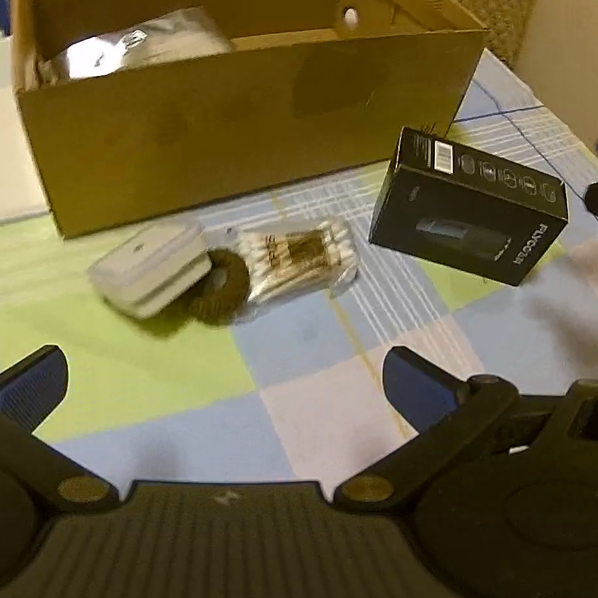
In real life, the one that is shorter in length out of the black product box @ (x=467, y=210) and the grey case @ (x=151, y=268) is the grey case.
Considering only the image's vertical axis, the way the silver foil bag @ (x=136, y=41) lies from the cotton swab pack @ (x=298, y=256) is up.
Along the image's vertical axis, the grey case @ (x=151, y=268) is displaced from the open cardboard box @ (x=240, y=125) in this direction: down.
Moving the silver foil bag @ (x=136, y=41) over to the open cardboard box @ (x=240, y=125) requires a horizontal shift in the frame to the right.
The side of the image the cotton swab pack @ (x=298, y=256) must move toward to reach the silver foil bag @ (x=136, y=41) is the left.
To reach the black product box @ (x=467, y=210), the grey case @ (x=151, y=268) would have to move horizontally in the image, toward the right.
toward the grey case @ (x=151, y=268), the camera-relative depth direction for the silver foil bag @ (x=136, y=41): closer
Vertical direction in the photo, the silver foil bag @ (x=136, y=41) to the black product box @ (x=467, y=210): down.
